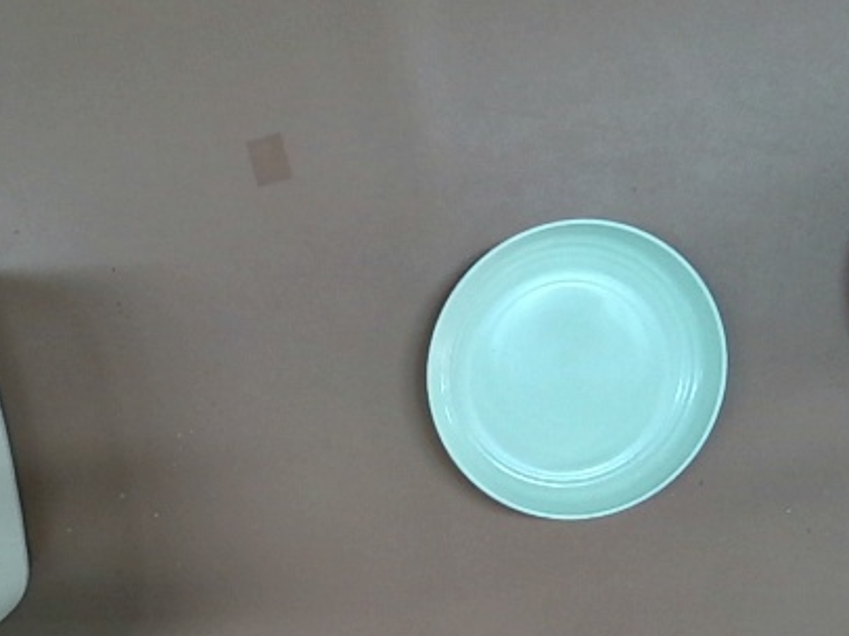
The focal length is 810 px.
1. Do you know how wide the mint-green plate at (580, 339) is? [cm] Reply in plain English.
The mint-green plate at (580, 339) measures 20.0 centimetres across.
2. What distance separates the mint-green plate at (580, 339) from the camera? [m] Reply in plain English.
The z-distance from the camera to the mint-green plate at (580, 339) is 0.549 metres.
